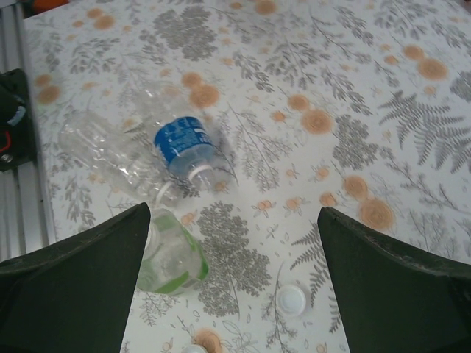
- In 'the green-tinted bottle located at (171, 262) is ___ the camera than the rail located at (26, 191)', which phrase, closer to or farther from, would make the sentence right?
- closer to
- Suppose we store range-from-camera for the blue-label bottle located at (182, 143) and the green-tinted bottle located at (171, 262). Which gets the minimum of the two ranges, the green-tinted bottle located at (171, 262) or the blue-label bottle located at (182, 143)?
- the green-tinted bottle
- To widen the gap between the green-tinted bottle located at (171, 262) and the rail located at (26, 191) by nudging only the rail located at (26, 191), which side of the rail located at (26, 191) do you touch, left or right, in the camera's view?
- right
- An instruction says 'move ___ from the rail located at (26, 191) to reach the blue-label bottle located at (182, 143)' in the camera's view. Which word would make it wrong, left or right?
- left
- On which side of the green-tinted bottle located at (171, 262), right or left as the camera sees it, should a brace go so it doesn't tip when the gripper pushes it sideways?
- left
